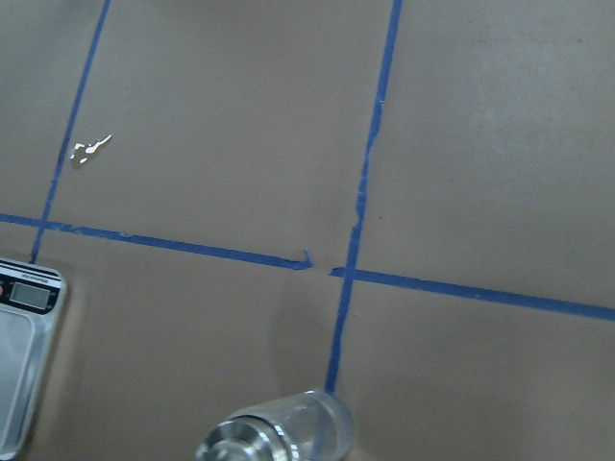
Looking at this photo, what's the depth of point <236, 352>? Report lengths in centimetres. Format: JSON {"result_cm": 43}
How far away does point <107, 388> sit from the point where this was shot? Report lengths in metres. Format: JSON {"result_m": 0.47}
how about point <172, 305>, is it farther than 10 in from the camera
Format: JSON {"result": true}
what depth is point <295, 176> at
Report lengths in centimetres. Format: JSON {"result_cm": 46}
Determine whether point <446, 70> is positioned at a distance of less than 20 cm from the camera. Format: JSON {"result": false}
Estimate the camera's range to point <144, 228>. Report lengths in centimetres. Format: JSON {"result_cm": 50}
